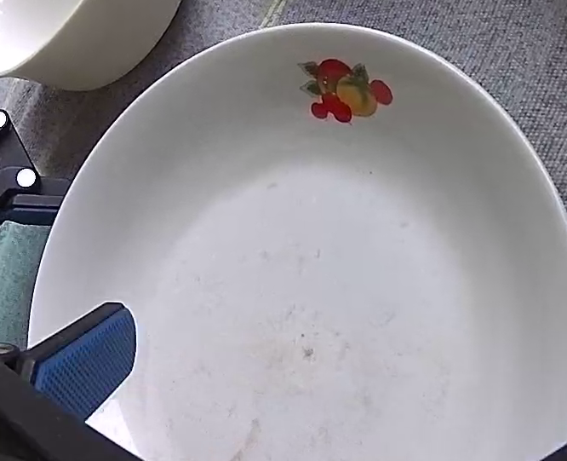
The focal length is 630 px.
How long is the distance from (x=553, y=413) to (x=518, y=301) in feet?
0.12

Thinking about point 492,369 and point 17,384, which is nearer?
point 17,384

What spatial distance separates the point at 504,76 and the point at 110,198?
0.441ft

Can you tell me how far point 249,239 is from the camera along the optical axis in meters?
0.20

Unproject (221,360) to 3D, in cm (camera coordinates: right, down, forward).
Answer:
(-2.0, 4.1, 19.5)

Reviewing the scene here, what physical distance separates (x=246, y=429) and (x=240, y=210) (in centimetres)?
6.9

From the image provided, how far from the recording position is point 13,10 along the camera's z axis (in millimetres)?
264

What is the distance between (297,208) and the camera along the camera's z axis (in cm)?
19.2

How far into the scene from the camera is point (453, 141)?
15.3cm

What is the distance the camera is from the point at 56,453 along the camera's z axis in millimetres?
68

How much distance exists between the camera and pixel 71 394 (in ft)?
0.35

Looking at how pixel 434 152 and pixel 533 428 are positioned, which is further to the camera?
pixel 434 152

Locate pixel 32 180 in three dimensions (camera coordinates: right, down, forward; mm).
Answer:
(-91, -16, 217)

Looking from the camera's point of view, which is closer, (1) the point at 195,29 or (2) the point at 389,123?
(2) the point at 389,123

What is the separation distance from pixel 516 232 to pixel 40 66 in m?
0.17

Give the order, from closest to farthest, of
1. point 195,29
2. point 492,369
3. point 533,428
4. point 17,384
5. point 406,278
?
point 17,384 < point 533,428 < point 492,369 < point 406,278 < point 195,29

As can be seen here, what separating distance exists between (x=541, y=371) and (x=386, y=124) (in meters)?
0.08

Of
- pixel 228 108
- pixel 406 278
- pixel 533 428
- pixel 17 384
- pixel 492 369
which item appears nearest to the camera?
pixel 17 384

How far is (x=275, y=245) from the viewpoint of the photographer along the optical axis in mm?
194

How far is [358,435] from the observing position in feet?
0.54

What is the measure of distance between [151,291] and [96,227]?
29mm

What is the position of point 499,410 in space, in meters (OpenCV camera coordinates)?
(0.047, 0.041, 0.132)

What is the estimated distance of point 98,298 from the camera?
213mm
